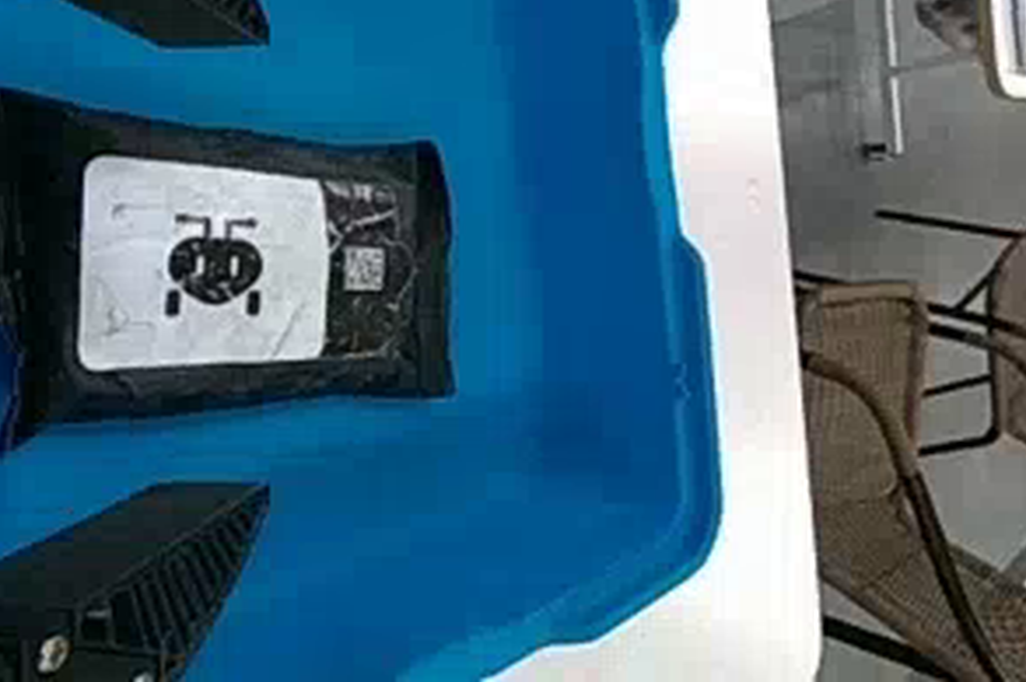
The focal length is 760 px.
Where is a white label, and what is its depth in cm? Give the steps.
Position in the image: (204, 292)
Endpoints: (82, 264), (327, 264)
Size in the image = 327 − 82 = 245 px
Actual size ≈ 6.5 cm
Depth = focal length × actual size / size in the image = 760 × 6.5 / 245 = 20.2 cm
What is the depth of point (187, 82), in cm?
23.7
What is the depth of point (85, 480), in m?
0.21
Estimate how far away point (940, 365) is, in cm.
235.4
